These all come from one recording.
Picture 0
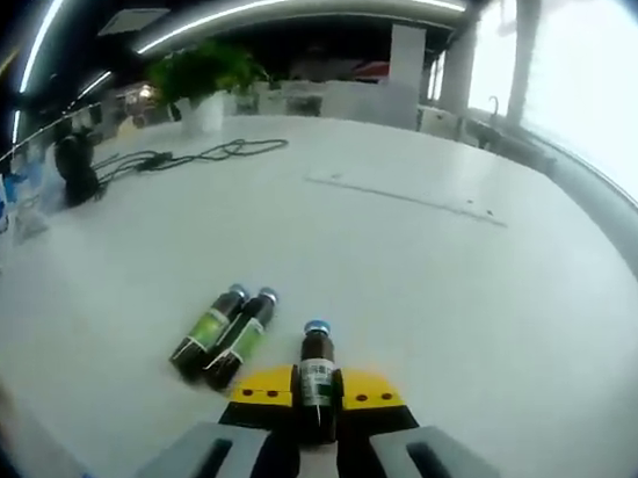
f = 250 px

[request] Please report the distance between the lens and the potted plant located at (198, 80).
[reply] 507 millimetres
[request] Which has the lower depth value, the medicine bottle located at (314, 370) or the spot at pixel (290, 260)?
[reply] the medicine bottle located at (314, 370)
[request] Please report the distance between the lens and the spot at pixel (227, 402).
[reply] 103 millimetres
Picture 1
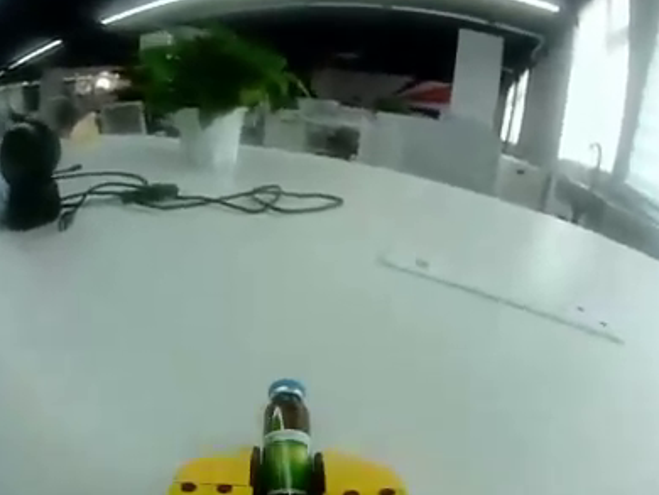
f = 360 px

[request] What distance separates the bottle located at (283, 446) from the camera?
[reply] 94 millimetres
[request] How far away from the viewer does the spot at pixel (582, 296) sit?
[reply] 374 millimetres
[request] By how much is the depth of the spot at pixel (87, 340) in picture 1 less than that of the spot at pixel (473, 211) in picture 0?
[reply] 91 millimetres
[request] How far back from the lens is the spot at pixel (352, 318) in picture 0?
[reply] 154 millimetres
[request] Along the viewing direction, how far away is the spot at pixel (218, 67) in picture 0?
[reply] 504 millimetres
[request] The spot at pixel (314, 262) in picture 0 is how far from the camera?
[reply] 198 millimetres
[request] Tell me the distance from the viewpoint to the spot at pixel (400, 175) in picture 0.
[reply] 369 millimetres
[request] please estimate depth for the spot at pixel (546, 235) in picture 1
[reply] 611 millimetres
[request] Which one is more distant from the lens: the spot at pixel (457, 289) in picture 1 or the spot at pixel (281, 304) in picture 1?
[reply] the spot at pixel (457, 289) in picture 1
